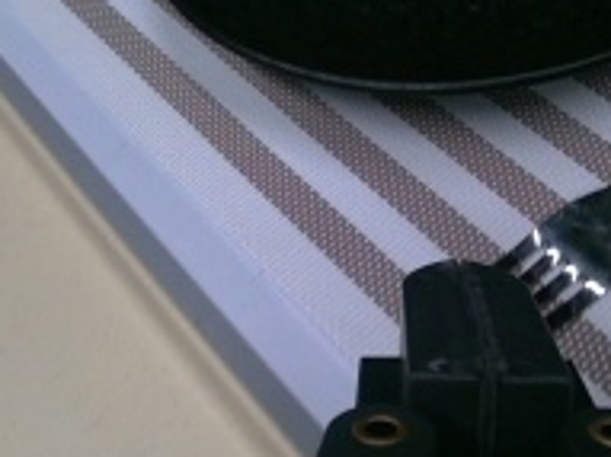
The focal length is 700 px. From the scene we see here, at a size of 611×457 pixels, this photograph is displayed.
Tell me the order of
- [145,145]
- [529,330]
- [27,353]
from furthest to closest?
1. [145,145]
2. [27,353]
3. [529,330]

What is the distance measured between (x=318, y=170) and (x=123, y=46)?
8.8cm

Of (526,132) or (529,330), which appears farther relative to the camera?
(526,132)

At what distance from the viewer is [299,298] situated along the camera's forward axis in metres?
0.183

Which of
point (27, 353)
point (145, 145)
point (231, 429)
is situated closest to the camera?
point (231, 429)

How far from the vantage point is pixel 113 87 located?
23.5cm

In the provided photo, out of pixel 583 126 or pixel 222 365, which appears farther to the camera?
pixel 583 126

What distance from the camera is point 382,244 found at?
0.186m

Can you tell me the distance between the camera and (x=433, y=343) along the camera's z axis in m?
0.077

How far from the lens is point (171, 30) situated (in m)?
0.243

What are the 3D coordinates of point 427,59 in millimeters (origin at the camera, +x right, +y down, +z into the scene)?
(34, -46, 190)

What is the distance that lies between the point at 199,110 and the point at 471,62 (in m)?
0.086

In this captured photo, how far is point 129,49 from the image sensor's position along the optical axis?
24.2 cm

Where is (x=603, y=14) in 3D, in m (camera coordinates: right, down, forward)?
(0.083, -0.060, 0.188)

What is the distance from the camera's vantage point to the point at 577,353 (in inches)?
6.32

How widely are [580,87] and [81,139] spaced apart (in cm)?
15.2

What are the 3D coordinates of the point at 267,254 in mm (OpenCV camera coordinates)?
(-10, 7, 192)

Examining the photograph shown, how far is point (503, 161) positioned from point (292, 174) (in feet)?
0.198

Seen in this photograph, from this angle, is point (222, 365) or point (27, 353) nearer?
point (222, 365)

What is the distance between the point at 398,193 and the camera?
0.633 ft

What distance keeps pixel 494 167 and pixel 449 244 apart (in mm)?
27

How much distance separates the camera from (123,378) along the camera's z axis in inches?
7.09

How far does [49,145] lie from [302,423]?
0.122m
